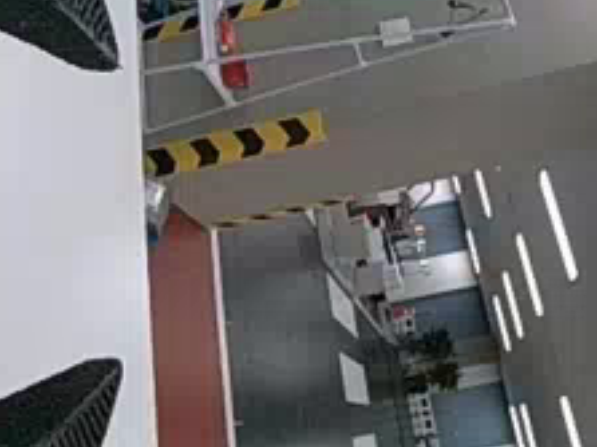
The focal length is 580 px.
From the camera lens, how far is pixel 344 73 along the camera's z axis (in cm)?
233.8

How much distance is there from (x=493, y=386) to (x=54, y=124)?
14057mm

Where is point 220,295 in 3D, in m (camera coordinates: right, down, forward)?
(-0.437, 0.416, 3.423)

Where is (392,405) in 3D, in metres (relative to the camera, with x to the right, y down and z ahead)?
(1.793, 3.435, 10.922)

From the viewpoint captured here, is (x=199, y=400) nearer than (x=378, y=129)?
No

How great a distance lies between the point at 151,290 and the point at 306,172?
870mm

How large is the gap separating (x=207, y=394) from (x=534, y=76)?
7.068ft

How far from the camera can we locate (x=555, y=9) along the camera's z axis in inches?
86.67

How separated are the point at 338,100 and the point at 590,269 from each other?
431.0 cm

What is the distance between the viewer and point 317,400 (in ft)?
17.02

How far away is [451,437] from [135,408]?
1388.5 centimetres

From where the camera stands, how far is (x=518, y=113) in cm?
239.2

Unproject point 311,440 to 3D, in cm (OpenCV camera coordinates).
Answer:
(12.1, 175.4, 474.0)

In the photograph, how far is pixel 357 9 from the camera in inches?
96.85

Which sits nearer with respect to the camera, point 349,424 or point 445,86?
point 445,86

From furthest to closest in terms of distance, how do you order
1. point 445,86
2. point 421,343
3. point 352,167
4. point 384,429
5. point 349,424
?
1. point 421,343
2. point 384,429
3. point 349,424
4. point 352,167
5. point 445,86

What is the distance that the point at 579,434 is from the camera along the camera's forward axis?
740.6 centimetres

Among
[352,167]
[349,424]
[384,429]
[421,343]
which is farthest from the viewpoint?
[421,343]

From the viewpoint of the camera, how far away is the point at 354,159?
8.559 feet

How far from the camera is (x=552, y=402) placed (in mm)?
8665

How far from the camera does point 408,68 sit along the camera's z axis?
228.5cm

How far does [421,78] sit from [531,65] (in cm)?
42.3

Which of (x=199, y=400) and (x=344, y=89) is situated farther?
(x=199, y=400)
